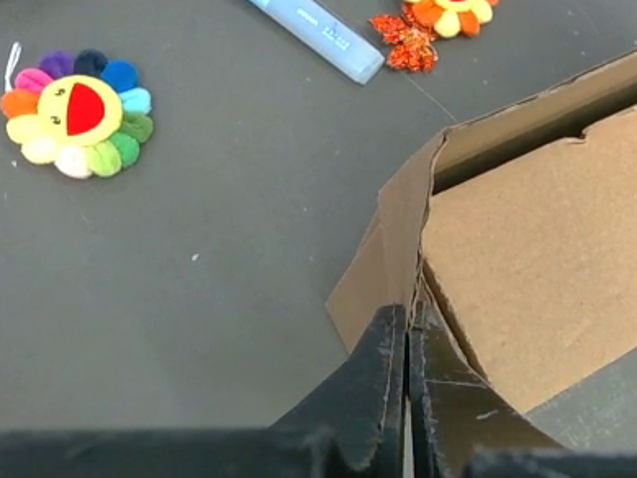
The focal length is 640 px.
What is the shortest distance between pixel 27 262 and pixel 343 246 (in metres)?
0.159

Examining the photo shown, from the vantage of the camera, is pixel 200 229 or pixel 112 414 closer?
pixel 112 414

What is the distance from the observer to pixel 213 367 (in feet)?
1.084

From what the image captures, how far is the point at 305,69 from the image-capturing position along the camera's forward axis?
380 millimetres

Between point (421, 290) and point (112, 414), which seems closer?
point (421, 290)

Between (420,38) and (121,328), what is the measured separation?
23.5 cm

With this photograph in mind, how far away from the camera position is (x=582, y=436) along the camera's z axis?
328 mm

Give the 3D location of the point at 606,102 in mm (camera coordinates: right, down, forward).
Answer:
(84, -40, 177)

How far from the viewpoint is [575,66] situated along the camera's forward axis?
39.2 centimetres

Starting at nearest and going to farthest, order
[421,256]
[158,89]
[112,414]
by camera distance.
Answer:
[421,256] → [112,414] → [158,89]

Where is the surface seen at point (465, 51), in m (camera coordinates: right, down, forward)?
(0.092, -0.117, 0.390)

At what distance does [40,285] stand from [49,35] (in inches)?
5.65

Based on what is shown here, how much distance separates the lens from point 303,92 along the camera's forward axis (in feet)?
1.234

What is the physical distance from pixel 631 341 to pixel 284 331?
8.27 inches

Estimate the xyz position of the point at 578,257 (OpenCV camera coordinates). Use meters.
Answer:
(0.066, 0.005, 0.156)

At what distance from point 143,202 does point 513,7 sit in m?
0.259

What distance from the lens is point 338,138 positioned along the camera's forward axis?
369 mm

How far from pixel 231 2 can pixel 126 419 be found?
24.2 cm

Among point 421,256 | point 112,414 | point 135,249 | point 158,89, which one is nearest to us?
point 421,256

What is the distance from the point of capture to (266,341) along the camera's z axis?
0.335 m

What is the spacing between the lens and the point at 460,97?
0.381 metres

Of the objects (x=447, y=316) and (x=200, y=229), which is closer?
(x=447, y=316)

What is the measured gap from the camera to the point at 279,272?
13.60 inches
